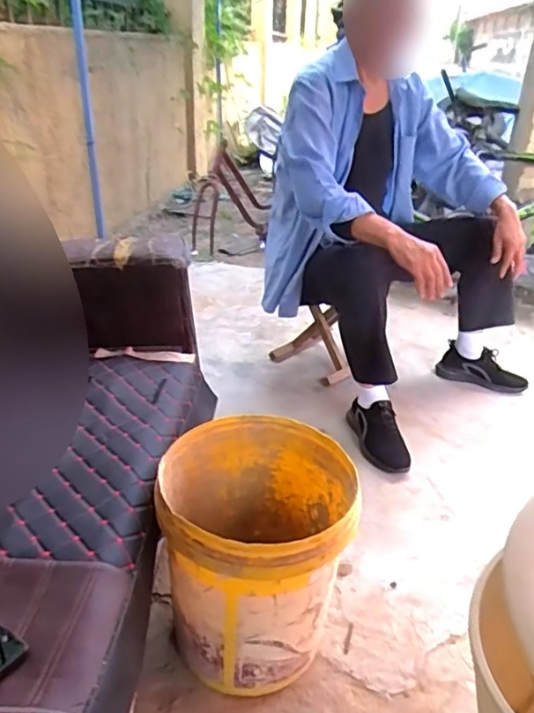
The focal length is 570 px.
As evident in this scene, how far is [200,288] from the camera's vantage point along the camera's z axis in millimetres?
2545

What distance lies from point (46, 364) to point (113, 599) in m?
0.826

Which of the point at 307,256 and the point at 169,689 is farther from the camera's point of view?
the point at 307,256

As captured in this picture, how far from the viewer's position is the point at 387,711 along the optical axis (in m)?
0.906

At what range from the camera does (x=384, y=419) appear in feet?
4.882

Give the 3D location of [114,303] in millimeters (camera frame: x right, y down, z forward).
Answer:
(-338, -117, 1279)

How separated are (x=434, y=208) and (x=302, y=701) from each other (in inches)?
80.19

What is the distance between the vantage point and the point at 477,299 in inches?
66.94

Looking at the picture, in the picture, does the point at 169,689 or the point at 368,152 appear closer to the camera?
the point at 169,689

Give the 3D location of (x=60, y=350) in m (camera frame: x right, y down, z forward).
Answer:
(-0.490, -0.013, 1.370)

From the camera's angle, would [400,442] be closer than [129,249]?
No

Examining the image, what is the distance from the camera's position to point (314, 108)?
1411mm

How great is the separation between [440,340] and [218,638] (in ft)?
5.489

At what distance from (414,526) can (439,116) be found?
116.7cm

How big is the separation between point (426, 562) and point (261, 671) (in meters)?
0.459

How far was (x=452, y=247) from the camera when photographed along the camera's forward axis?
172.6 centimetres

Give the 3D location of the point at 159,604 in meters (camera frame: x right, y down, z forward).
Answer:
(-0.209, 0.481, 1.095)

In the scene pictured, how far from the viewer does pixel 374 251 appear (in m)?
1.427

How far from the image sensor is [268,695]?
92.4 centimetres

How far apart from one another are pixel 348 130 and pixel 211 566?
1135 millimetres

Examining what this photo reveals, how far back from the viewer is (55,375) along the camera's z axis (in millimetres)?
1412

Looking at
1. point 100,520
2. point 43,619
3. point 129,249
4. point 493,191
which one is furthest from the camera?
point 493,191

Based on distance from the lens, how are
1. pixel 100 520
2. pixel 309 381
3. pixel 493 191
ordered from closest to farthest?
1. pixel 100 520
2. pixel 493 191
3. pixel 309 381
